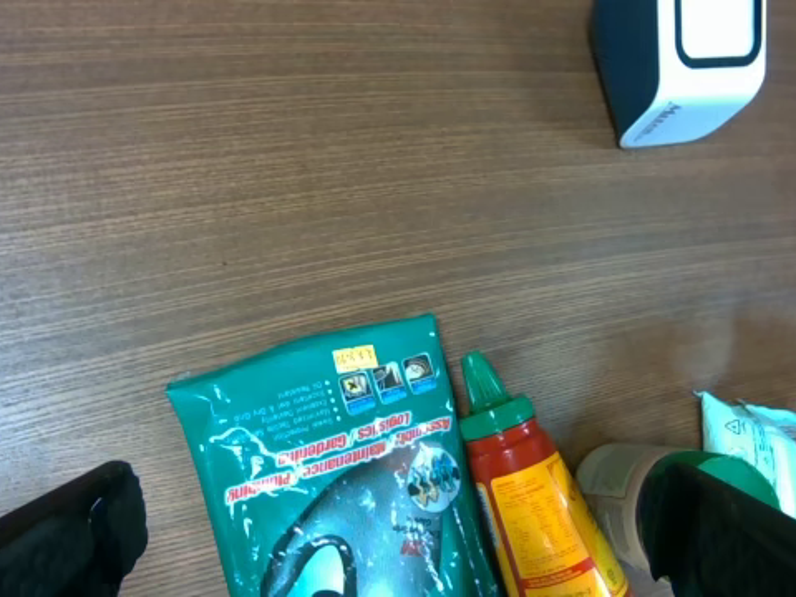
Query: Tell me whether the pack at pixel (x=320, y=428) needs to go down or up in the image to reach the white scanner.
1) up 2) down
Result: 1
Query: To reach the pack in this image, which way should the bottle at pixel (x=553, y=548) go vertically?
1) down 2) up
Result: 2
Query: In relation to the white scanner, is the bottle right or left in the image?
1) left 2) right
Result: 1
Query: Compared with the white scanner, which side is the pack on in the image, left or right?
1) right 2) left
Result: 2
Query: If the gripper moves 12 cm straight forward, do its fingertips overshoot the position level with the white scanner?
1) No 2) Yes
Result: 1
